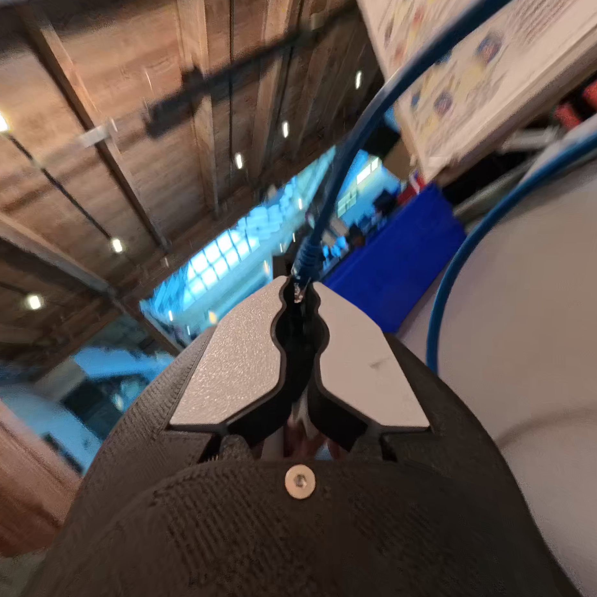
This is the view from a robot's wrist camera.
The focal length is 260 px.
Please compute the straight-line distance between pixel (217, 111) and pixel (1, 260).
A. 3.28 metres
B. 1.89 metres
A
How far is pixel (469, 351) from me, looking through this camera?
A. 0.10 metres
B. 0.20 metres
B
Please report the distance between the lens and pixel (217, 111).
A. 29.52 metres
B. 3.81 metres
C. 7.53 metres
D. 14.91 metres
B
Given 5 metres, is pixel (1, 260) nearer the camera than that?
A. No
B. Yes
B
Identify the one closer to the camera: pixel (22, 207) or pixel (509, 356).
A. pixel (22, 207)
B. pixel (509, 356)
B
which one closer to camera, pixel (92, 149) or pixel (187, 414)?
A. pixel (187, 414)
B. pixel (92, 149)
A
